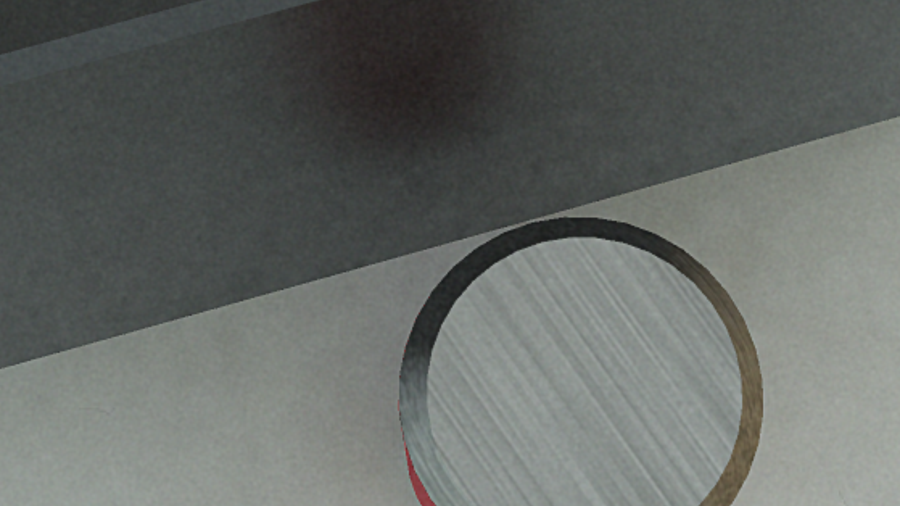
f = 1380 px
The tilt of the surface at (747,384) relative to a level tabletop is 43°.
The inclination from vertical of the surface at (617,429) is 90°.
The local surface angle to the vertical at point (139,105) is 0°.
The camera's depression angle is 78°.
